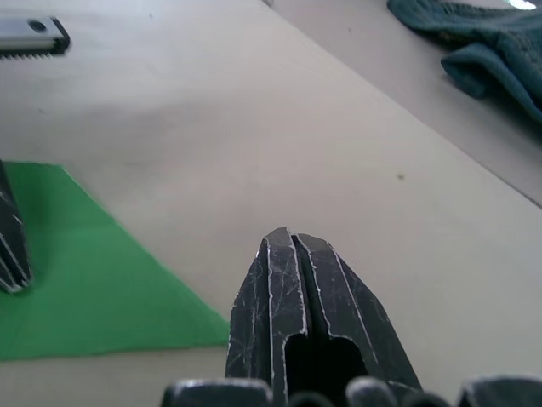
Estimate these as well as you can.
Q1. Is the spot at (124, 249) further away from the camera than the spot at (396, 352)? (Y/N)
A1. Y.

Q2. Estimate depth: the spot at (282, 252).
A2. 0.076 m.

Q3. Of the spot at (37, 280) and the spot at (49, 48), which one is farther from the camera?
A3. The spot at (49, 48).

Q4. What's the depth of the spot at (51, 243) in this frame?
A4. 0.116 m.

